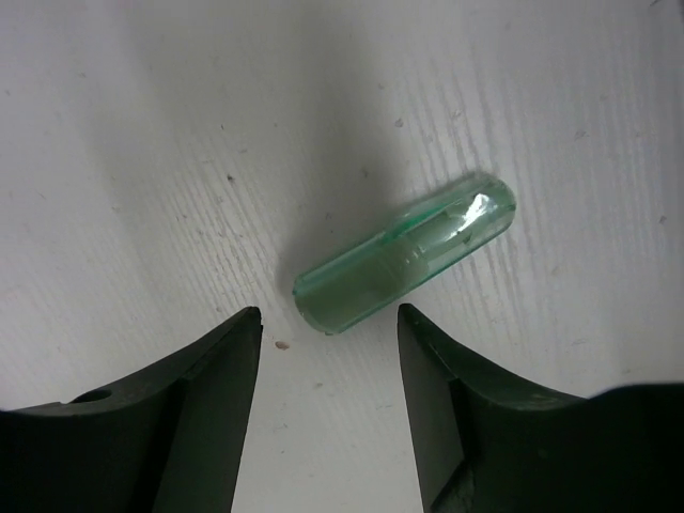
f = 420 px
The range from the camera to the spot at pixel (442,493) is 83 millimetres.
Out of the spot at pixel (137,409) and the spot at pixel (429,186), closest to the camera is the spot at pixel (137,409).
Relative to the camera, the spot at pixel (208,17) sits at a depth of 134 millimetres.
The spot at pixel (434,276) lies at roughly 160 millimetres from the camera.
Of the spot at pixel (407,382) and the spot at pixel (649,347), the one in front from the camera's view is the spot at pixel (407,382).
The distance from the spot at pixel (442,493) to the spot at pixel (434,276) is 88 millimetres.
